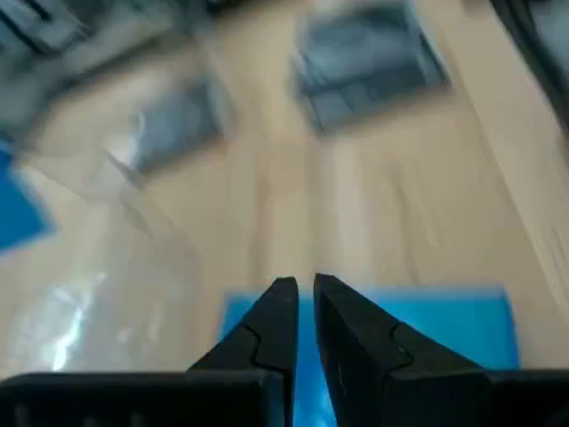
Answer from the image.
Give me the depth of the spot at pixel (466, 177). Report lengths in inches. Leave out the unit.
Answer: 11.7
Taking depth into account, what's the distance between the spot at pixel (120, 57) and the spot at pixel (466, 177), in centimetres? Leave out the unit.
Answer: 68.1
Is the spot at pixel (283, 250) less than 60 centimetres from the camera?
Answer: Yep.
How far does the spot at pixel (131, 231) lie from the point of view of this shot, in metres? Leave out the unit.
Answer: 0.420
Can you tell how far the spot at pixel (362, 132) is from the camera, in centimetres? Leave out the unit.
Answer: 36.8
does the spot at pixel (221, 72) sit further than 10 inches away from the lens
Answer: Yep.
